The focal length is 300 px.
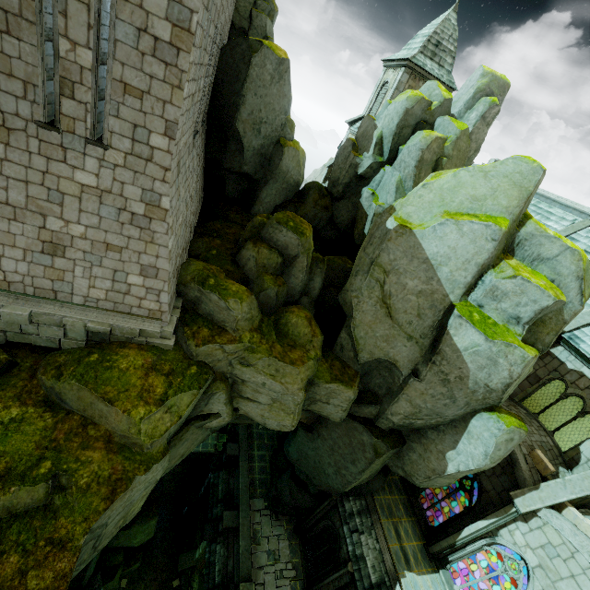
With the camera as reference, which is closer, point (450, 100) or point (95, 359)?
point (95, 359)

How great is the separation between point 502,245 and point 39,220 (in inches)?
548

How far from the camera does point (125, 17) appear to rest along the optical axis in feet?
19.3

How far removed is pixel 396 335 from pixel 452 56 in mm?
29397

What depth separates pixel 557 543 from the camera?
11242 millimetres

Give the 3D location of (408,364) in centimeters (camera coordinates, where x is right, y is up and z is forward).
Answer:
(442, -270, 1145)

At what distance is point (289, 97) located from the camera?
15.7m

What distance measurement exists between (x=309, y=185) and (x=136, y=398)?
16.5m

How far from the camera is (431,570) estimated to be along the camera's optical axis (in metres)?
14.8

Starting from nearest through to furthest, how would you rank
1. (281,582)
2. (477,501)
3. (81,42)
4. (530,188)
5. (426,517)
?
(81,42) → (530,188) → (477,501) → (426,517) → (281,582)

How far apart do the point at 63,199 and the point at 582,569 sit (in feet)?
66.9

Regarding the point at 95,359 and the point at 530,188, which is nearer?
the point at 95,359

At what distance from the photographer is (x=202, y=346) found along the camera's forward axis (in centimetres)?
986

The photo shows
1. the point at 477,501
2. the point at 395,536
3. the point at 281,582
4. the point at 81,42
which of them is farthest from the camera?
the point at 281,582

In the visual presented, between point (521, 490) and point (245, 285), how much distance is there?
14.4 meters

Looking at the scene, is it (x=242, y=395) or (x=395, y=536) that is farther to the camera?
(x=395, y=536)

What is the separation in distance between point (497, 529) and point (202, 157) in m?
23.1

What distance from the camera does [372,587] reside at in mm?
14258

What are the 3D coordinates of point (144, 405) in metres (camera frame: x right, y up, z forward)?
(-4.18, -3.05, 8.18)

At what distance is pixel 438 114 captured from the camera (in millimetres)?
17422

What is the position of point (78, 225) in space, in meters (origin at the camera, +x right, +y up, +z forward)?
(-5.70, 1.83, 7.77)

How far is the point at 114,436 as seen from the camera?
25.3 ft

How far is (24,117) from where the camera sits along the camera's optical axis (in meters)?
6.56
